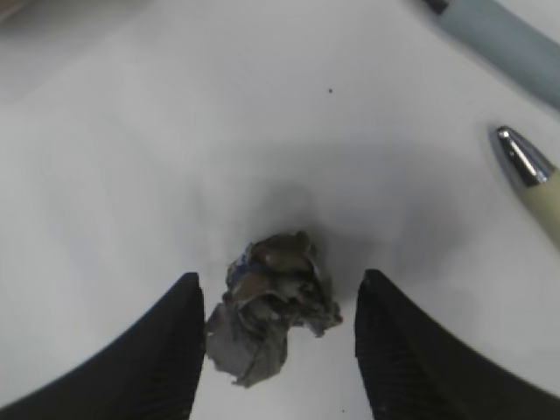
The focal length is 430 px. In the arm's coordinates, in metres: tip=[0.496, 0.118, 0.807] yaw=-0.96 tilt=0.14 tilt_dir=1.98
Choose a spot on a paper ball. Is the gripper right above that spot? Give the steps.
Paper ball: pixel (272, 316)
Going straight down, the gripper lands at: (277, 283)
Gap right in the picture: about 0.000 m
Gap up in the picture: about -0.002 m
Picture right, in the arm's axes = (cos(yaw), sin(yaw)) = (cos(-0.96), sin(-0.96)) = (0.574, -0.819)
Picture up, in the arm's axes = (-sin(yaw), cos(yaw)) = (0.819, 0.574)
Move = gap right * picture right + gap up * picture up = 0.000 * (0.574, -0.819) + (-0.002) * (0.819, 0.574) = (-0.002, -0.001) m
Goal = tip + move = (0.496, 0.118) + (-0.002, -0.001) = (0.494, 0.117) m
Length of the move = sqrt((-0.002)^2 + (-0.001)^2) = 0.002 m
Lined up (within 0.02 m)? 0.002 < 0.02, so yes
